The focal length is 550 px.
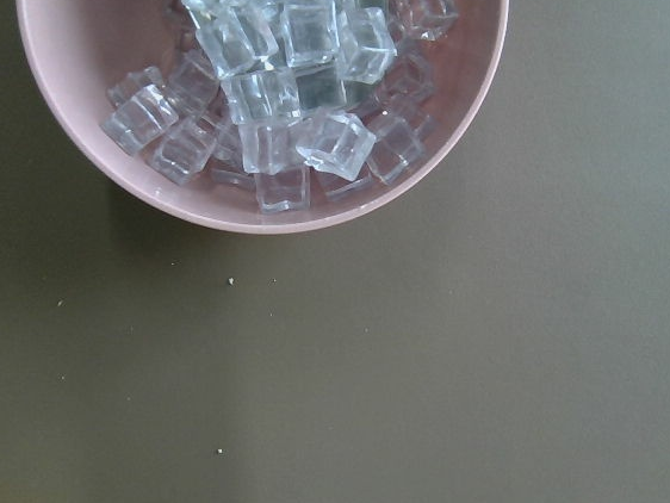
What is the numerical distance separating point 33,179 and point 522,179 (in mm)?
284

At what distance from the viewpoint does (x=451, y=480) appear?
0.328m

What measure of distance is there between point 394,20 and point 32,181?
22.0cm

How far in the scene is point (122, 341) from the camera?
320 mm

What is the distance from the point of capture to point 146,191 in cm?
22.5

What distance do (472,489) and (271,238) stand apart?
0.192 metres

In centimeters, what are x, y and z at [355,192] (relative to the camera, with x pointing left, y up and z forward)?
(-1.0, 2.7, 25.5)

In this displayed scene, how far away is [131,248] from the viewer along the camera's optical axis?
0.319 metres

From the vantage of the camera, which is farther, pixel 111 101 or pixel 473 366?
pixel 473 366

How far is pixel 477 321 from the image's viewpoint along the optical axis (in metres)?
0.327

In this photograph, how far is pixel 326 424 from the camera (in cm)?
32.5

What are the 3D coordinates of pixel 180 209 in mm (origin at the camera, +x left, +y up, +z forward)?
(63, 17, 226)

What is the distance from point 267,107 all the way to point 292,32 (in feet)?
0.107

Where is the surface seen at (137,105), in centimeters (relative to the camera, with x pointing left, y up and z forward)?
(9.1, 6.7, 25.5)

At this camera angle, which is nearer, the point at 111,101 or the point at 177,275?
the point at 111,101

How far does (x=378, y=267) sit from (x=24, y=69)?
0.233 m

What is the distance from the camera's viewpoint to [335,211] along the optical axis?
23.6 centimetres

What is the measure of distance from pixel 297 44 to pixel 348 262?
0.133 meters

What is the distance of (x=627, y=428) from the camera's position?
1.087ft

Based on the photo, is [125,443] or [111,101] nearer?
[111,101]

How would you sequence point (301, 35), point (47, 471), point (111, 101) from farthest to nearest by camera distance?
1. point (47, 471)
2. point (111, 101)
3. point (301, 35)

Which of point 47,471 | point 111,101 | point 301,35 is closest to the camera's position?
point 301,35

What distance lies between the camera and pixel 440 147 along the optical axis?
9.08 inches
